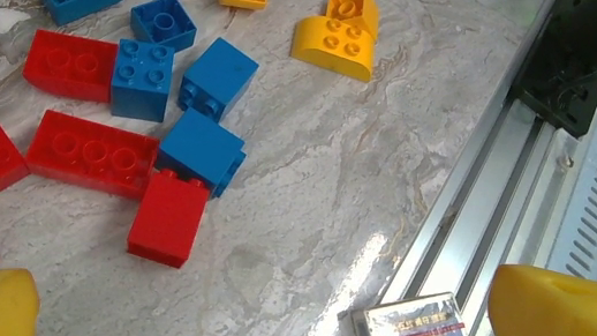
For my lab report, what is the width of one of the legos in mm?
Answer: 31
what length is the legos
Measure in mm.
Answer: 47
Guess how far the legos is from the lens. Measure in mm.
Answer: 253
